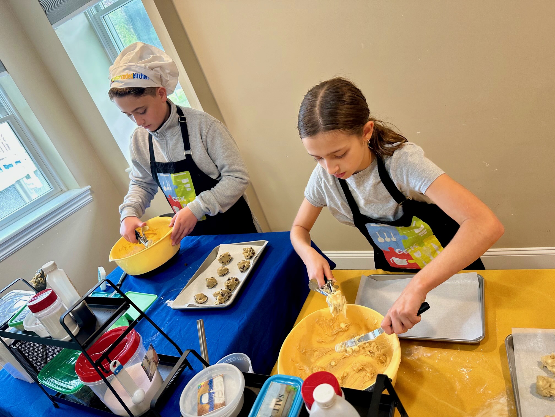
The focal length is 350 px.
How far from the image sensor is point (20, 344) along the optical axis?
1.14 metres

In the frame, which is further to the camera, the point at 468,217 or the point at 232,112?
the point at 232,112

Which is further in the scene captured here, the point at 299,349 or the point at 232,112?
the point at 232,112

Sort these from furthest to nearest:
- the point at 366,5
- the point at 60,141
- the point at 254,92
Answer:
the point at 60,141
the point at 254,92
the point at 366,5

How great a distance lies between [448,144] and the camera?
2.03m

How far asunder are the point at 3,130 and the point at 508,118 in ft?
11.6

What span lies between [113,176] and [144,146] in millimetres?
1504

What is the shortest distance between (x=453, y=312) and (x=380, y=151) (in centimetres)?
56

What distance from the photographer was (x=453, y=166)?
6.81ft

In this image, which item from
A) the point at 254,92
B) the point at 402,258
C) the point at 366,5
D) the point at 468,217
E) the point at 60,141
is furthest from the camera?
the point at 60,141

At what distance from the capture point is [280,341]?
126 centimetres

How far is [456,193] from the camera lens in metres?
1.02

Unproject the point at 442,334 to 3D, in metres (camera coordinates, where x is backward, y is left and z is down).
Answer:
(-0.98, -0.46, 0.35)

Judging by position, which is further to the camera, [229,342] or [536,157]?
[536,157]

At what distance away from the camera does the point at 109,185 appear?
127 inches

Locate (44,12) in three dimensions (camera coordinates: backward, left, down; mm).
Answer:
(-2635, 1768, -1486)

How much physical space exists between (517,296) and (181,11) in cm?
244

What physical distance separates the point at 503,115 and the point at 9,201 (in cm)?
350

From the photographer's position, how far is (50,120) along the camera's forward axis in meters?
2.84

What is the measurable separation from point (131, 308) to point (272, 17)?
5.84 ft

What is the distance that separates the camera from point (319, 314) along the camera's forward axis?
1.13m

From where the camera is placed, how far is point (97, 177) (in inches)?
123

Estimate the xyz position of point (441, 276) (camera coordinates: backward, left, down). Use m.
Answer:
(-0.97, -0.46, 0.19)
